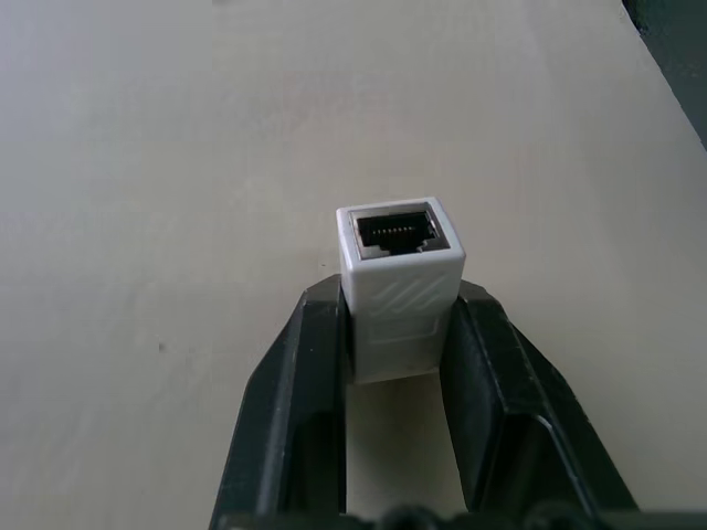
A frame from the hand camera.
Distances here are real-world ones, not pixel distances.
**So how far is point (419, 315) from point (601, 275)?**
6.5 centimetres

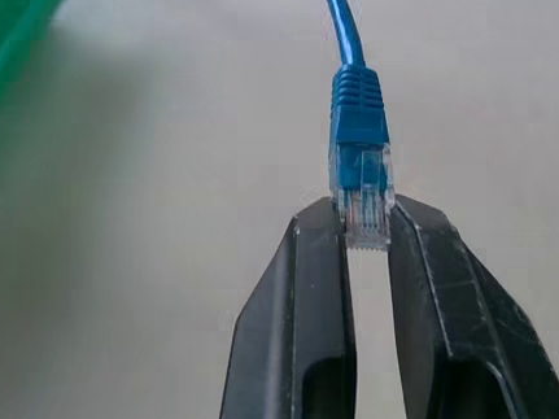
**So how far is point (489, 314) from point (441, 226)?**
1.9 centimetres

